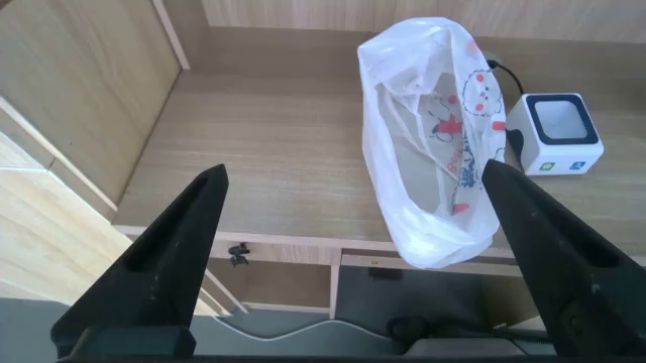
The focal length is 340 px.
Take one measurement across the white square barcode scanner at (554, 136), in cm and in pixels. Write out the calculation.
Physical size ~ 12.1 cm
Opposite edges: (554, 94), (554, 174)
Size in the image = 174 - 94 = 80 px
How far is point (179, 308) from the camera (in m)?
0.09
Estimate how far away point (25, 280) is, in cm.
85.2
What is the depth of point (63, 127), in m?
0.38
